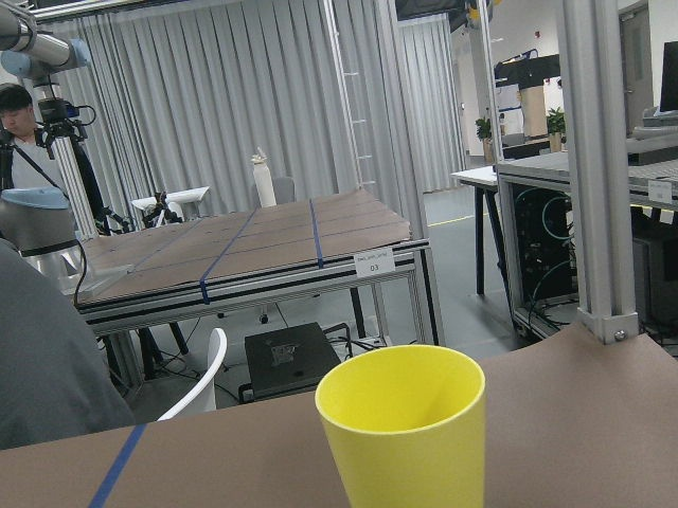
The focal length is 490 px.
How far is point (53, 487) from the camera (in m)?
0.344
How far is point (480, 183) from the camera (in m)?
2.499
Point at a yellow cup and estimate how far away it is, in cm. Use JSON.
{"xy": [400, 407], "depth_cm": 26.4}
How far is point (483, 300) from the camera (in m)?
2.878
